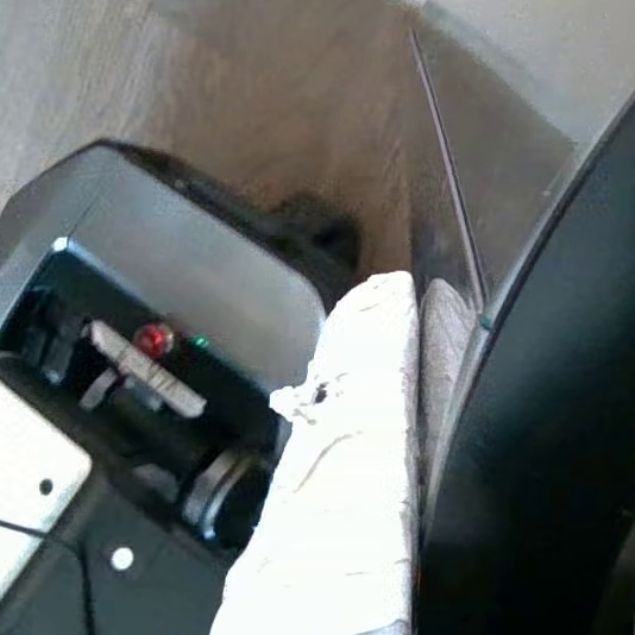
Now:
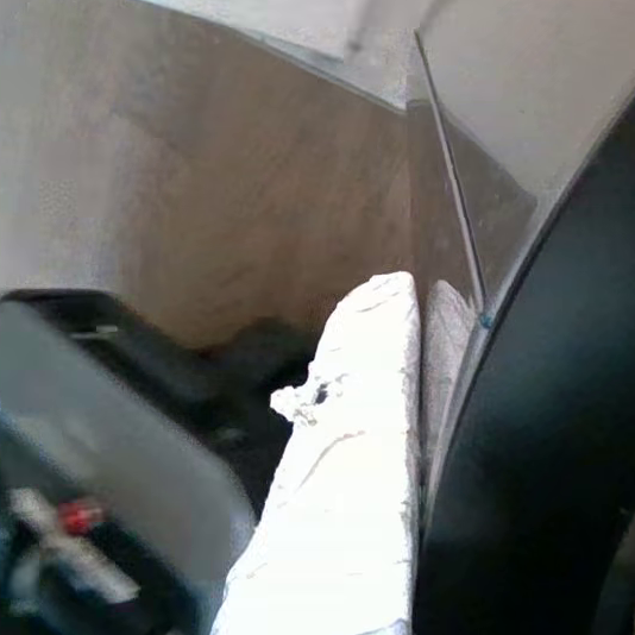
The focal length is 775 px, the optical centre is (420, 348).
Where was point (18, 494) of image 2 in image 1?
[91, 327]
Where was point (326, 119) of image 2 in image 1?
[362, 21]
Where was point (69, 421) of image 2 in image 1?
[157, 253]
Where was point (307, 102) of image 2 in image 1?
[344, 6]
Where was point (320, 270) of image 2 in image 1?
[349, 159]
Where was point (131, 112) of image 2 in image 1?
[167, 11]
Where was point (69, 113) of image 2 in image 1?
[102, 10]
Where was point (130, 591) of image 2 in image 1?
[208, 401]
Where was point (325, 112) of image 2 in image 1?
[361, 15]
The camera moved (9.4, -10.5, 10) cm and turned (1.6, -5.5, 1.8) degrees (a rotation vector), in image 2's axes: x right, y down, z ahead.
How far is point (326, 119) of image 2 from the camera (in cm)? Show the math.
Match in image 1: (362, 21)
Lens distortion: small
Corrected for the turn = (362, 21) rotated by (-1.6, 5.5, -1.8) degrees = (427, 48)
Shift in x = 427 - 326 = 101 px
Pixels from centre = 427 - 420 = 7 px
Depth = (focal length · move right - pixels from centre · move ahead) / shift = (775 · 9.4 - 7 · 10) / 101 = (7285 - 70) / 101 = 7215 / 101 = 71.4 cm
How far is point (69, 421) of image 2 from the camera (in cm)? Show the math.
Match in image 1: (157, 253)
Lens distortion: small
Corrected for the turn = (157, 253) rotated by (-1.6, 5.5, -1.8) degrees = (236, 284)
Shift in x = 236 - 69 = 167 px
Pixels from centre = 236 - 420 = -184 px
Depth = (focal length · move right - pixels from centre · move ahead) / shift = (775 · 9.4 - (-184) · 10) / 167 = (7285 - (-1840)) / 167 = 9125 / 167 = 54.6 cm
